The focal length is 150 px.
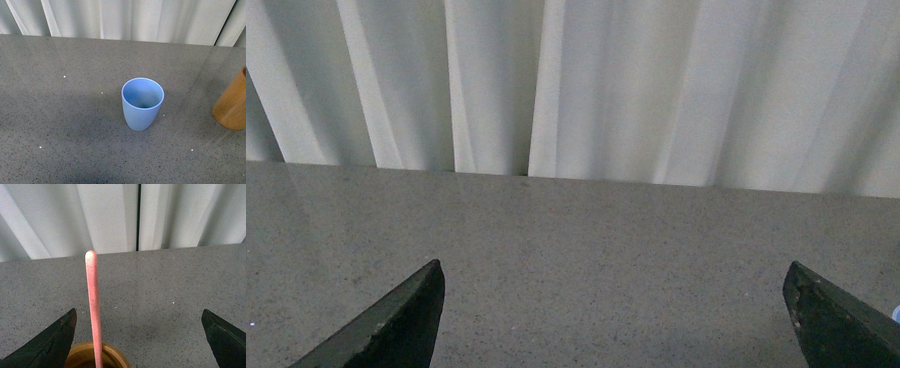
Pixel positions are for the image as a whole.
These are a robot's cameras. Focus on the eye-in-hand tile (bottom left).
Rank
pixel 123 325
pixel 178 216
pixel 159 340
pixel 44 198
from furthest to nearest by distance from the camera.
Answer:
pixel 178 216
pixel 44 198
pixel 123 325
pixel 159 340

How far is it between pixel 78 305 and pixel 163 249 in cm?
27.6

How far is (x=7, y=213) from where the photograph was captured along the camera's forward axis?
0.34 m

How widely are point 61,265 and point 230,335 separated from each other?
16.00 inches

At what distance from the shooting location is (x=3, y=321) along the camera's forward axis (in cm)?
30.5

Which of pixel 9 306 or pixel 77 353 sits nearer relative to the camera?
pixel 77 353

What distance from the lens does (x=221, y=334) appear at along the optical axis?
3.18 inches

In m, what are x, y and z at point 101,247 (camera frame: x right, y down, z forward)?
(-0.062, -0.086, 0.431)

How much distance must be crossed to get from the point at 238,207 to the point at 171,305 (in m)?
0.31

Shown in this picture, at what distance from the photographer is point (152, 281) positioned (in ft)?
1.17

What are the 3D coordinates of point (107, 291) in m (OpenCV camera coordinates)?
(-0.035, 0.030, 0.343)

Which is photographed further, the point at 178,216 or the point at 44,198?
the point at 178,216

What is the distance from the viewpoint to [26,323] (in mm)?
298

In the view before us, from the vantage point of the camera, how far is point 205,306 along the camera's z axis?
30.3 centimetres

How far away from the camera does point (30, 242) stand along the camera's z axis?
400mm

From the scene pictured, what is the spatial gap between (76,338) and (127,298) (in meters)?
0.12

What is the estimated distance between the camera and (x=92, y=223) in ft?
1.22
